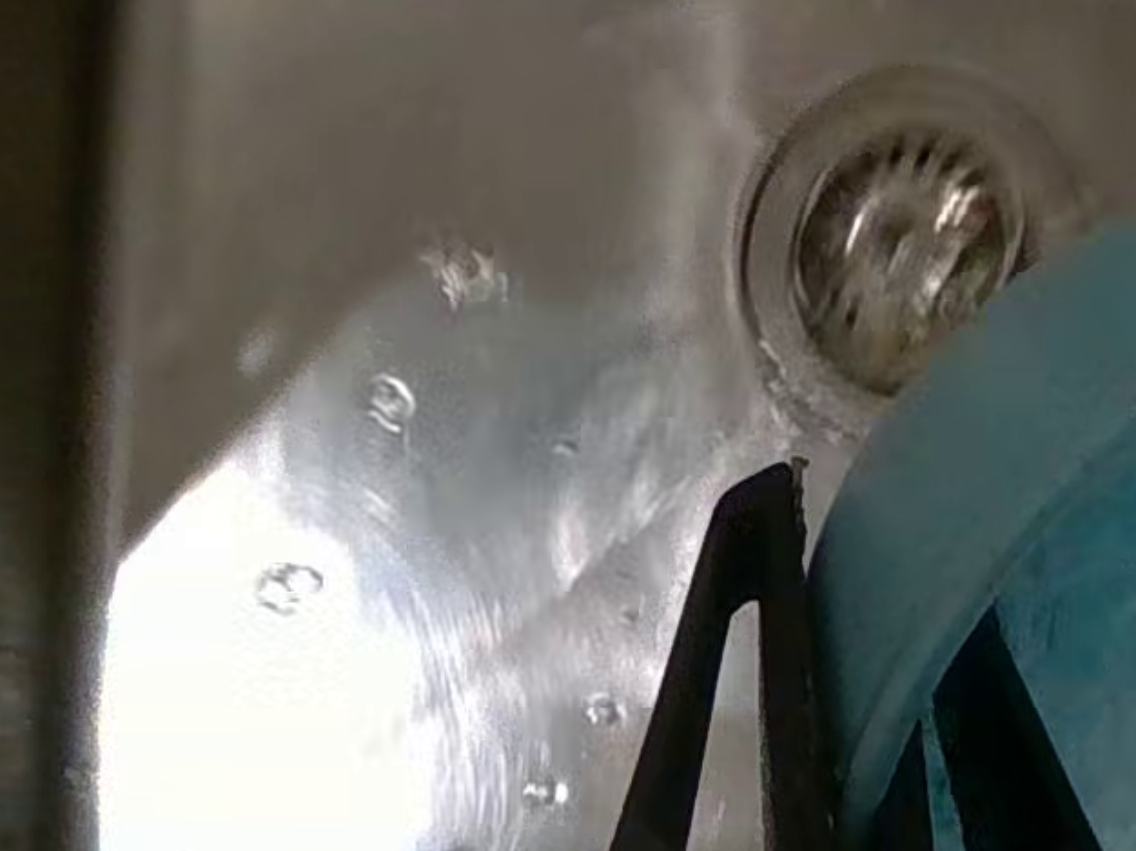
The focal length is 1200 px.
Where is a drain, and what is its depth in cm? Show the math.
Position in the image: (919, 196)
Opposite edges: (760, 339), (1015, 106)
Apparent span = √((1015 − 760)² + (339 − 106)²) = 345 px
Physical span ≈ 11.0 cm
Distance from the camera = focal length × physical span / apparent span = 1200 × 11.0 / 345 = 38.3 cm
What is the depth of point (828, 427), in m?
0.38
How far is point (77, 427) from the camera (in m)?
0.32
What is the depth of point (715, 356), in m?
0.37
